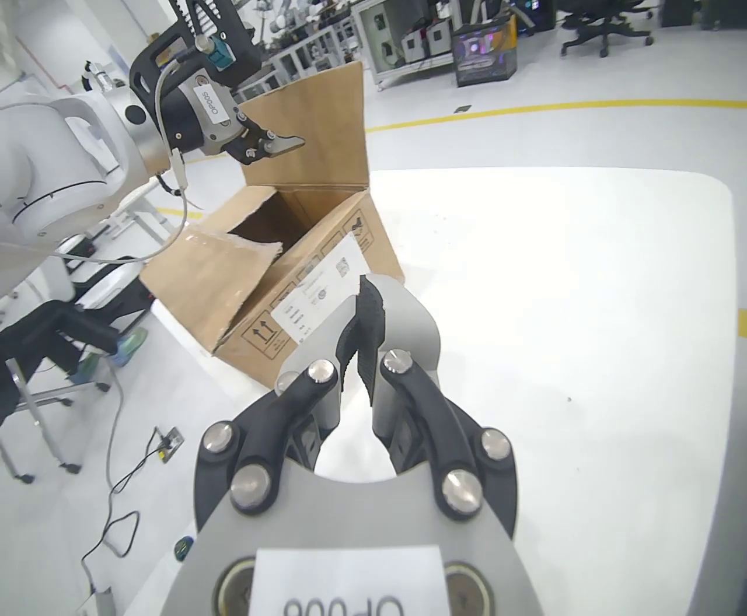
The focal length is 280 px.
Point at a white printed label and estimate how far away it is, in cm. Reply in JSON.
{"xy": [206, 95], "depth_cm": 25.3}
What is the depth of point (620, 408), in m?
0.233
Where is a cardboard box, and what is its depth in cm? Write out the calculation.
Position in the image: (222, 279)
Edges: (172, 313), (366, 156)
Span in the image = √((366 − 172)² + (313 − 156)²) = 250 px
Physical span ≈ 27.7 cm
Distance from the camera = focal length × physical span / span in the image = 280 × 27.7 / 250 = 31.0 cm
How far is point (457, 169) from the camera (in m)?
0.563
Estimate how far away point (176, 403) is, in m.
1.309
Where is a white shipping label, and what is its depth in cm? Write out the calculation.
Position in the image: (333, 281)
Edges: (285, 330), (362, 253)
Span in the image = √((362 − 285)² + (330 − 253)²) = 109 px
Physical span ≈ 12.3 cm
Distance from the camera = focal length × physical span / span in the image = 280 × 12.3 / 109 = 31.6 cm
